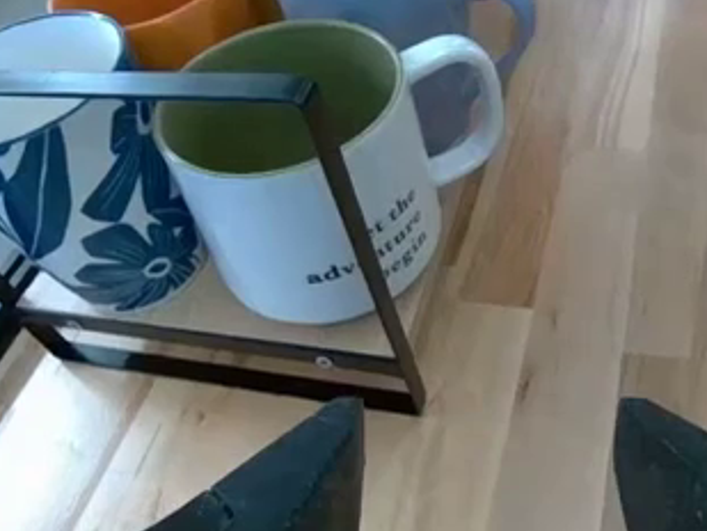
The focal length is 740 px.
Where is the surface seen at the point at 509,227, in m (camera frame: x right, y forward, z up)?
(0.083, 0.390, 0.020)

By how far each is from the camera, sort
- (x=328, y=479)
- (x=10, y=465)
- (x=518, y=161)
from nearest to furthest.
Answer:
(x=328, y=479) → (x=10, y=465) → (x=518, y=161)

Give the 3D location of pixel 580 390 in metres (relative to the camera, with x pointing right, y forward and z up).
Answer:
(0.100, 0.316, -0.055)

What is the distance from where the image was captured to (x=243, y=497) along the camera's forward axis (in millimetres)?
74

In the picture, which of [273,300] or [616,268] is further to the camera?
[616,268]

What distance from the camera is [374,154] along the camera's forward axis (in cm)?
26.2

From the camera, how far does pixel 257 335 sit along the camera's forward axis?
0.32 metres

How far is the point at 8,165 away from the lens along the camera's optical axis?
0.27 metres

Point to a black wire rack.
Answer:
(220,355)

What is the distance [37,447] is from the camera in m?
0.37

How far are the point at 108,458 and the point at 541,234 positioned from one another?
23.9 cm

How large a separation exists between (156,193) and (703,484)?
0.27m

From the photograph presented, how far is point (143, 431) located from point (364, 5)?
8.60 inches

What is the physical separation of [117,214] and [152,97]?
9.6 centimetres

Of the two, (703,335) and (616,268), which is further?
(616,268)

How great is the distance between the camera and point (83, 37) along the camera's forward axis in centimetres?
30.7

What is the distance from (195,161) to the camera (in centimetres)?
27.9

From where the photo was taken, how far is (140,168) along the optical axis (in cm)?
29.6
